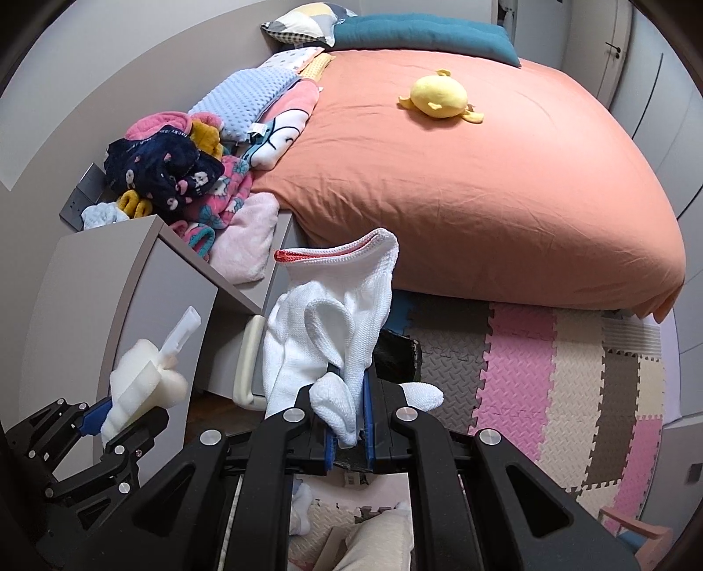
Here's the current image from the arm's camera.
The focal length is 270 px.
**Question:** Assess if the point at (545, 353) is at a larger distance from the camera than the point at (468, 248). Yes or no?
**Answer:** Yes

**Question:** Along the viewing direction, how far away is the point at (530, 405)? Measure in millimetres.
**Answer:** 722 mm

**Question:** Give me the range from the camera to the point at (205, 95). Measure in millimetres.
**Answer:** 733 mm

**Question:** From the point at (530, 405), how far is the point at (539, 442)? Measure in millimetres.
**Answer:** 150 mm

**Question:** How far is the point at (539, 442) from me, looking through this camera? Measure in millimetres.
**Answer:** 660 mm

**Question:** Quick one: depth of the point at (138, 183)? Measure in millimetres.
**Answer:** 396 mm

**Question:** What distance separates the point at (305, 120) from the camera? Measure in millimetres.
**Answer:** 699 mm

